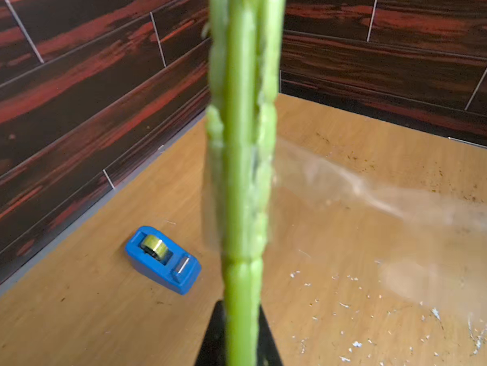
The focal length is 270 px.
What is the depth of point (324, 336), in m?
0.360
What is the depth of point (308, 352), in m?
0.350
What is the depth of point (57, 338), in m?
0.393
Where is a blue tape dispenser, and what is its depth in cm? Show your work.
Location: (160, 258)
Endpoints: (131, 237), (192, 284)
Span in pixels = √((192 - 131)² + (284 - 237)²) = 77 px
Actual span ≈ 12.1 cm
Depth = focal length · actual span / span in pixels = 270 · 12.1 / 77 = 42.4 cm
